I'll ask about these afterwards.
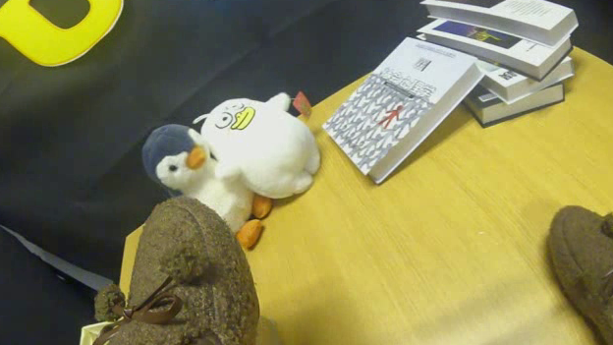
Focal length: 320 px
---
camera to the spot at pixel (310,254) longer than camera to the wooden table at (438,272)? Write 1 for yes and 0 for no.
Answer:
1
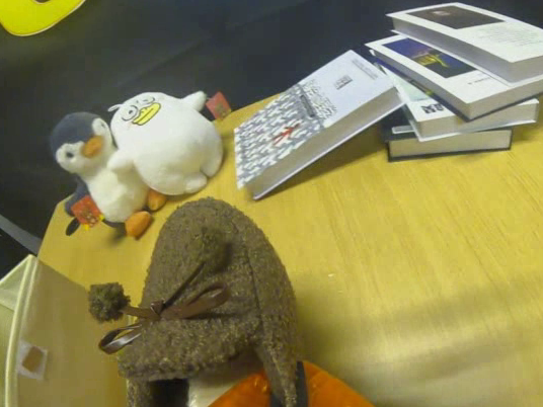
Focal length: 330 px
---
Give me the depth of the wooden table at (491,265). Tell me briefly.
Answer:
About 26.2 cm.
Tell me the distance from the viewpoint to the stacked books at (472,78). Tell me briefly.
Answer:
Roughly 30.6 cm from the viewpoint.
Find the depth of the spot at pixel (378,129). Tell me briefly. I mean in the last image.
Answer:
43.3 cm or so.
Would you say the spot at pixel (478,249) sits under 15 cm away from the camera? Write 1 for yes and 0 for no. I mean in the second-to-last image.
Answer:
0
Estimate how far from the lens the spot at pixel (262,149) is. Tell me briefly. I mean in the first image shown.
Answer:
Its depth is about 45.1 cm.
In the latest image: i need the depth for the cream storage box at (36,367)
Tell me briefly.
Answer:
Its depth is about 22.2 cm.
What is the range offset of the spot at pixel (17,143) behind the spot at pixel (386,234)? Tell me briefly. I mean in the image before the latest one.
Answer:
Just about 17.2 cm.
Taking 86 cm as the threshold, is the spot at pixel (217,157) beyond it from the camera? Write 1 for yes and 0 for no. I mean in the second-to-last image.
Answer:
0
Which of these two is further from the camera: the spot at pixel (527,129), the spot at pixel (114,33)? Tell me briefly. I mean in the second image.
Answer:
The spot at pixel (114,33), by depth.
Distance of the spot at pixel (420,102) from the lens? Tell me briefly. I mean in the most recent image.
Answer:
I'd estimate 34.7 cm.
